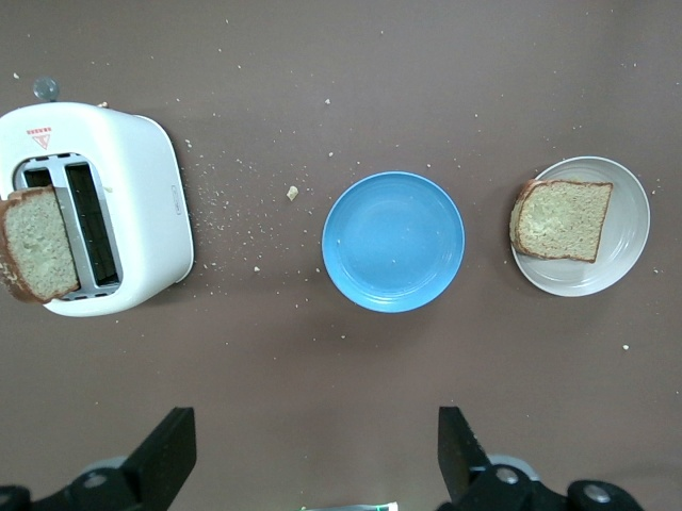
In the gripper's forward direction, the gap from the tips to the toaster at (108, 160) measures 26 cm.
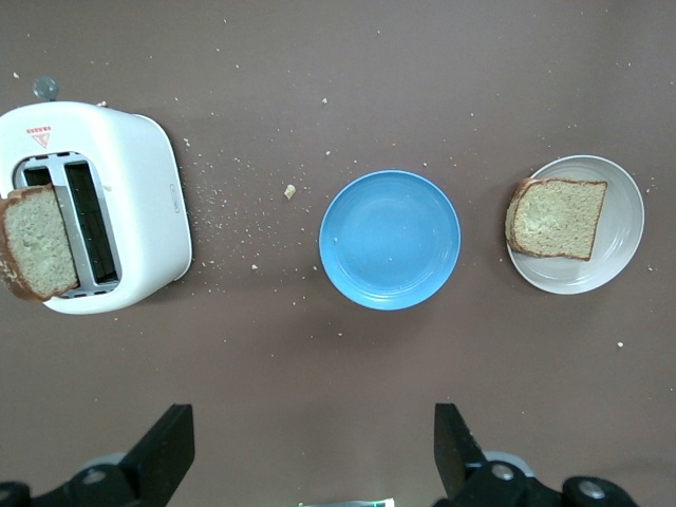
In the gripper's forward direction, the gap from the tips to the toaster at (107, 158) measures 26 cm.
